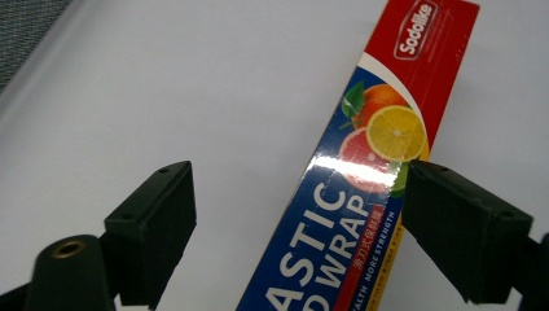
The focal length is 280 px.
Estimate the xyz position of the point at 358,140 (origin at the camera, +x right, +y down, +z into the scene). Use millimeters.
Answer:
(43, -8, 145)

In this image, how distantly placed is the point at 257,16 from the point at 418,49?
5.86 inches

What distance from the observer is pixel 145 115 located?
8.65 inches

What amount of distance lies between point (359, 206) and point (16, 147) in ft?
0.83

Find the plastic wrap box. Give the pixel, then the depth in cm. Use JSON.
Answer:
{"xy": [363, 188], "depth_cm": 13.6}

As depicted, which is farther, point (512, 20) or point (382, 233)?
point (512, 20)

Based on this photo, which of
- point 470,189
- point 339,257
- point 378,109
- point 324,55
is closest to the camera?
point 470,189

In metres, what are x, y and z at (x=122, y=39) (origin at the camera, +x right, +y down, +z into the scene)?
(-0.136, -0.104, 0.251)

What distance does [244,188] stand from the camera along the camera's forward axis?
0.20m

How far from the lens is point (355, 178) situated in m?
0.14

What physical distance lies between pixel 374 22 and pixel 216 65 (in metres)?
0.14

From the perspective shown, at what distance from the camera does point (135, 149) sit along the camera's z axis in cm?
20.9

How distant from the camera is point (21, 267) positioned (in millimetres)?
181

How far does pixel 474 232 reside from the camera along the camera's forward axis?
0.212 feet

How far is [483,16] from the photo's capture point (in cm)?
23.8

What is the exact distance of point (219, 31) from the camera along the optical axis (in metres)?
0.25

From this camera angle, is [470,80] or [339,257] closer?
[339,257]

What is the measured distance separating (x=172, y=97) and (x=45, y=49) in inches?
5.29
